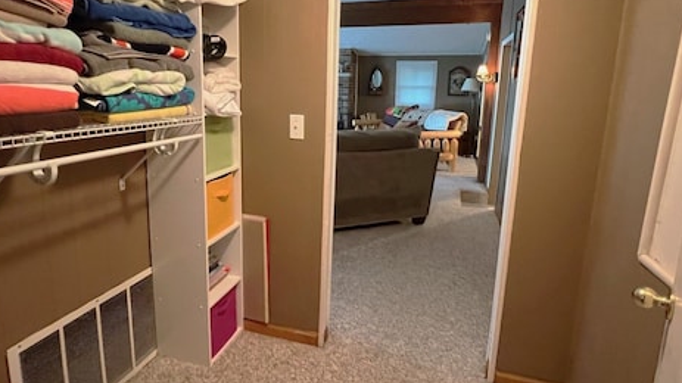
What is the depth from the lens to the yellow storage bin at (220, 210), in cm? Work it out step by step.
Edge pixels: (220, 176), (220, 233)
Real span parallel to the image plane: about 27.2 cm
Span in pixels = 233 - 176 = 57 px
Focal length: about 390 px
Distance = focal length * real span / span in pixels = 390 * 27.2 / 57 = 186.1 cm
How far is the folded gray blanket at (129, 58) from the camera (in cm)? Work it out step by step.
Edge pixels: (83, 62), (192, 67)
Real span parallel to the image plane: about 33.1 cm
Span in pixels = sqrt((192 - 83)^2 + (67 - 62)^2) = 109 px
Distance = focal length * real span / span in pixels = 390 * 33.1 / 109 = 118.4 cm
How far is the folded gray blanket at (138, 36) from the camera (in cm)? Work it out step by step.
Edge pixels: (97, 26), (187, 45)
Real span parallel to the image plane: about 30.5 cm
Span in pixels = sqrt((187 - 97)^2 + (45 - 26)^2) = 92 px
Distance = focal length * real span / span in pixels = 390 * 30.5 / 92 = 129.3 cm
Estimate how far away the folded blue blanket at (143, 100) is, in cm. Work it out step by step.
Edge pixels: (79, 105), (194, 97)
Real span parallel to the image plane: about 36.3 cm
Span in pixels = sqrt((194 - 79)^2 + (105 - 97)^2) = 115 px
Distance = focal length * real span / span in pixels = 390 * 36.3 / 115 = 123.1 cm
